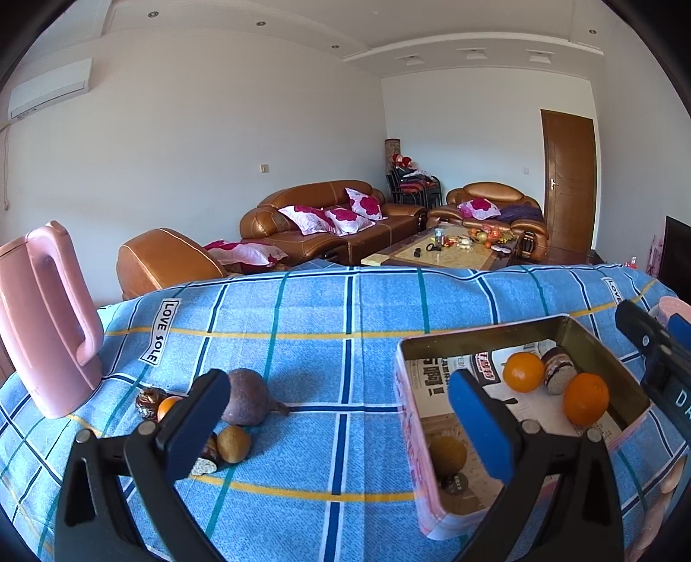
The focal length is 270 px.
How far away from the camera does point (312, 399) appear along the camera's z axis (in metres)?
0.214

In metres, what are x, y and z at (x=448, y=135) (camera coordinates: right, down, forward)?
(1.724, -2.494, 3.324)

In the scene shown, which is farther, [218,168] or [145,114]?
[218,168]

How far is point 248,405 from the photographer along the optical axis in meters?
0.173

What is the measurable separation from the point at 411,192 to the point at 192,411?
3889mm

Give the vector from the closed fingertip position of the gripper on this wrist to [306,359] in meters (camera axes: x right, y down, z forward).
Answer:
(-0.030, 0.027, 0.122)

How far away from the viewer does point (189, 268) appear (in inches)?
35.62

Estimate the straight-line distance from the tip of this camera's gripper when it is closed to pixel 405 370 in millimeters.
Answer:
67

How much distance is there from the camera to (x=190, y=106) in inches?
63.35

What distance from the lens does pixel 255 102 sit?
2.087 meters

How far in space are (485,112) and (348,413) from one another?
4.453m

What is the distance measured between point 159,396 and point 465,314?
317 mm

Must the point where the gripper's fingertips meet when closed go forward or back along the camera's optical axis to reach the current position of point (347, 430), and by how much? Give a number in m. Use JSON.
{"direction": "forward", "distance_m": 0.053}

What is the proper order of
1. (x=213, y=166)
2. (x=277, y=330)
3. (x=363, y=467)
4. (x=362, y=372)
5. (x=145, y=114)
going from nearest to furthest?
(x=363, y=467) < (x=362, y=372) < (x=277, y=330) < (x=145, y=114) < (x=213, y=166)

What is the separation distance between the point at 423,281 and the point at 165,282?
0.915m

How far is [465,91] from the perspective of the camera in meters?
2.810

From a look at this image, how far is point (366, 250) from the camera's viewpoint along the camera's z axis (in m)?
2.295

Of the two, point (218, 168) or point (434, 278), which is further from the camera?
point (218, 168)

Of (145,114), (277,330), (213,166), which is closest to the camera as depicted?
(277,330)

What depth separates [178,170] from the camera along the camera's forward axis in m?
1.747

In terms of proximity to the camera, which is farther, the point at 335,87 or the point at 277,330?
the point at 335,87

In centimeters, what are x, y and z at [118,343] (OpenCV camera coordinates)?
(-31.4, 6.9, 27.9)

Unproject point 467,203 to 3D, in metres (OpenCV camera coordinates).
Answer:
(1.654, -1.170, 2.940)

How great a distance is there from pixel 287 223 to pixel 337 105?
6.959ft

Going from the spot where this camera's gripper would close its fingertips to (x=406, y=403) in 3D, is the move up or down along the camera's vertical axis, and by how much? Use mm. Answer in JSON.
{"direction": "down", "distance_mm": 36}

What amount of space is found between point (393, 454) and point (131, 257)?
4.151ft

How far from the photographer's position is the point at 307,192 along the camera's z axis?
262.6 cm
